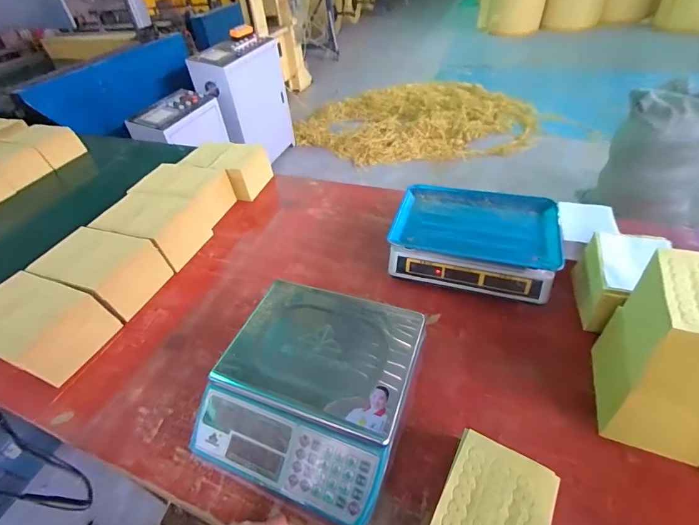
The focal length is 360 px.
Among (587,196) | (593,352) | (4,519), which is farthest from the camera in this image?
(587,196)

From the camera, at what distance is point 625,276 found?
2.054 ft

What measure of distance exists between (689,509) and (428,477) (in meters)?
0.326

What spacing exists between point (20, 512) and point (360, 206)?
4.573 feet

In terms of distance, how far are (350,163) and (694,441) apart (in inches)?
98.71

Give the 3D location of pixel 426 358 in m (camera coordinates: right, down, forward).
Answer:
(0.136, 0.172, 0.657)

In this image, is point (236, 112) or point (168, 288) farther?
point (236, 112)

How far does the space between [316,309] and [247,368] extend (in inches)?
6.09

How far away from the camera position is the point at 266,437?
0.528 m

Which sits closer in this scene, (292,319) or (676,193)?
(292,319)

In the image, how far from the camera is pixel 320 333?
0.606 meters

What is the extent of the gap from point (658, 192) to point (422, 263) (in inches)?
74.98

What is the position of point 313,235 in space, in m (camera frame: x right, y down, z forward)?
(-0.097, -0.072, 0.956)

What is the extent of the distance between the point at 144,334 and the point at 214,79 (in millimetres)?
2058

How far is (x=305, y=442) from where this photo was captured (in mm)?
509

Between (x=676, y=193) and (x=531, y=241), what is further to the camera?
(x=676, y=193)

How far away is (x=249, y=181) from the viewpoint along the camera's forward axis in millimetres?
1095

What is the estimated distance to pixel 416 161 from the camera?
270.0 centimetres

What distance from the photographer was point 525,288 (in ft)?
2.307

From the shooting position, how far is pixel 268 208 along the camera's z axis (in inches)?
42.10

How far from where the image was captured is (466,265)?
73.5cm

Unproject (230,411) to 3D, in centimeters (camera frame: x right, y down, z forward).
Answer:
(-18.4, 22.7, 54.9)

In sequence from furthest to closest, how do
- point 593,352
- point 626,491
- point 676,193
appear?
1. point 676,193
2. point 593,352
3. point 626,491
